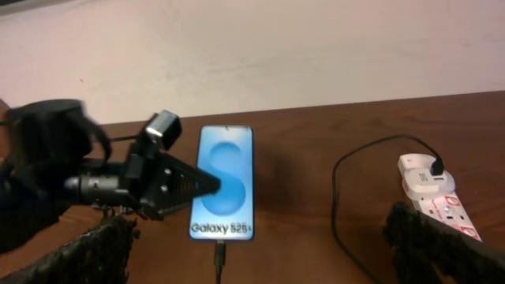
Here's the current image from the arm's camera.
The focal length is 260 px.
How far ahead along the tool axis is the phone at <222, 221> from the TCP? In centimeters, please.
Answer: About 15.6 centimeters.
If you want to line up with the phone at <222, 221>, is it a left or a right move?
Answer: Should be left.
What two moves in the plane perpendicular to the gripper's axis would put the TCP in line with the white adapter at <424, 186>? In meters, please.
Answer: It's 0.283 meters to the right and 0.169 meters down.
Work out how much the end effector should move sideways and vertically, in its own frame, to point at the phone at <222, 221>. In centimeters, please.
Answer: To center the phone at <222, 221> on the tool axis, the gripper moves 3.3 centimeters to the left and 13.4 centimeters down.
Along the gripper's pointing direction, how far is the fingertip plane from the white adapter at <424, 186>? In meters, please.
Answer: That'd be 0.276 meters.
